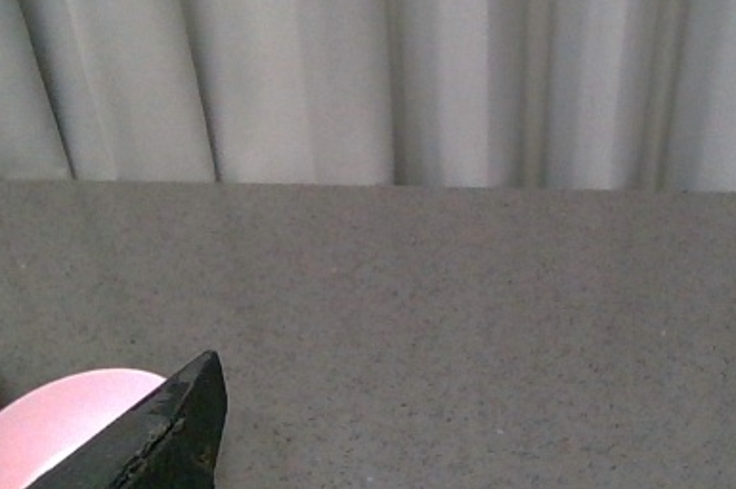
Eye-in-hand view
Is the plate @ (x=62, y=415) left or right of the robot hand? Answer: left
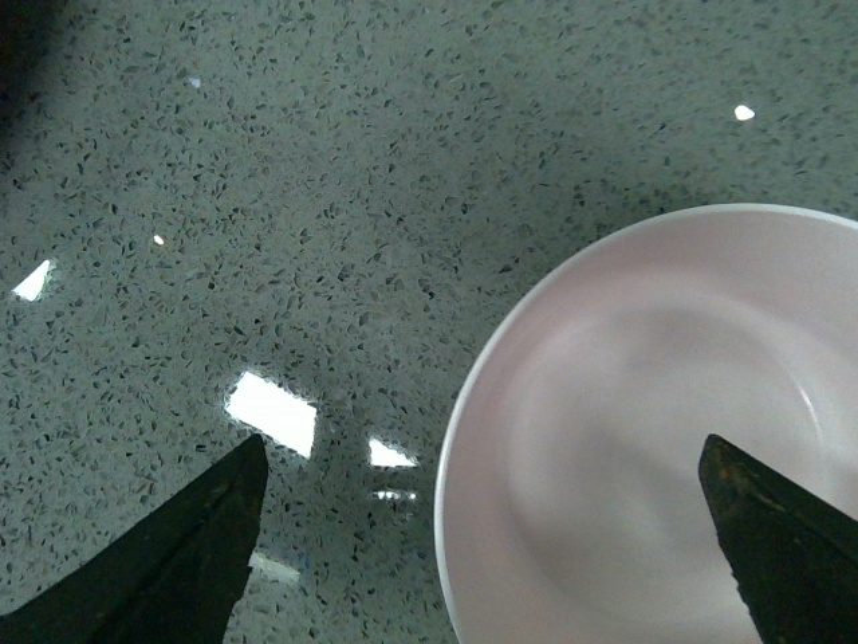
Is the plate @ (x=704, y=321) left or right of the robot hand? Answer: right
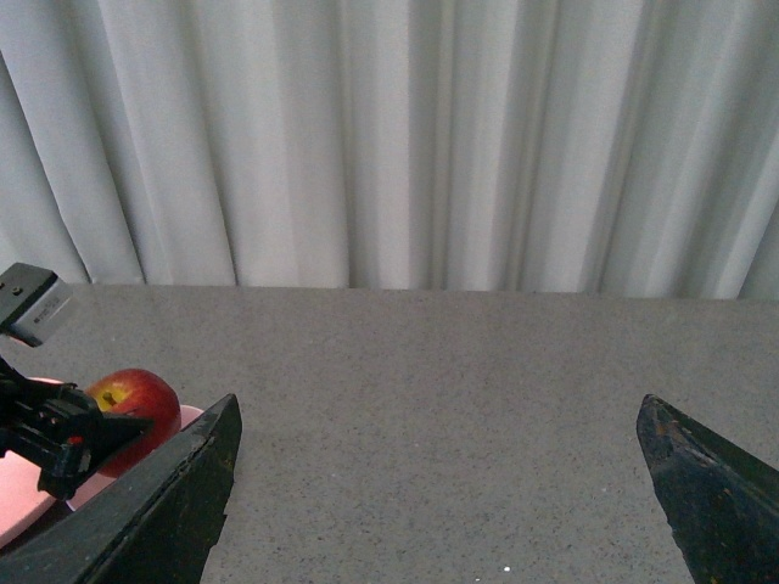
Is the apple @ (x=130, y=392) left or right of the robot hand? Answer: left
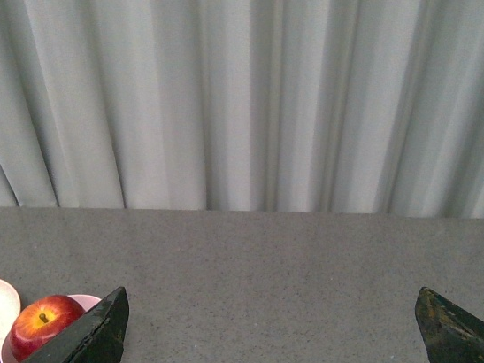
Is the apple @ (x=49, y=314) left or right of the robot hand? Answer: left
